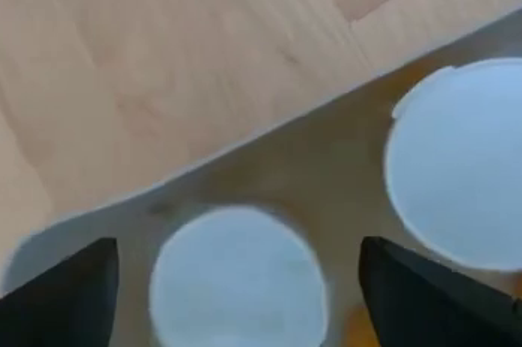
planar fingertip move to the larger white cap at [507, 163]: Right: 0.055 meters and up: 0.023 meters.
